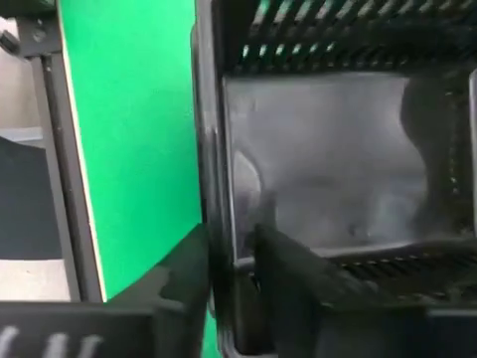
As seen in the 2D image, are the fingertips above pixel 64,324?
Yes.
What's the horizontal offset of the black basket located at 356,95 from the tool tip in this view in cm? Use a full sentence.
Lining my fingers up with the black basket located at 356,95 takes a sideways move of 7.7 cm to the right.
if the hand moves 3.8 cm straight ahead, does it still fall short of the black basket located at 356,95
Yes.
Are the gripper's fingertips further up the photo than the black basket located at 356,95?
No.
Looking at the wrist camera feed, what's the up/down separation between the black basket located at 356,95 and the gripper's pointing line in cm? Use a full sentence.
According to the wrist camera, the black basket located at 356,95 sits relative to the claw's center line at 3.8 cm up.
